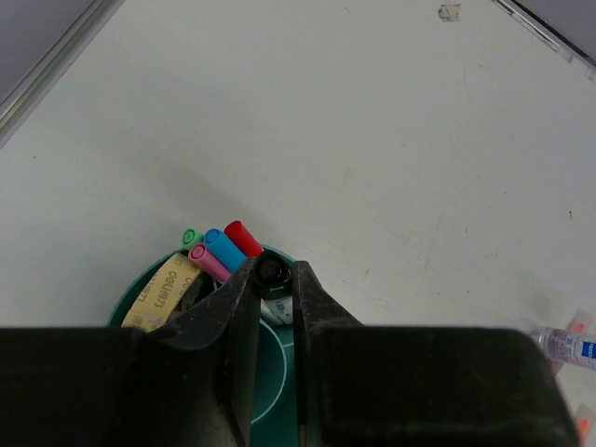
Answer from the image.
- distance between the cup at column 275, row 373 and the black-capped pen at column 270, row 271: 4.3 inches.
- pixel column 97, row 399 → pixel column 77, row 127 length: 13.2 inches.
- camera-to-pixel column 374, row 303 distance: 13.7 inches.
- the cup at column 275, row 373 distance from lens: 8.4 inches.
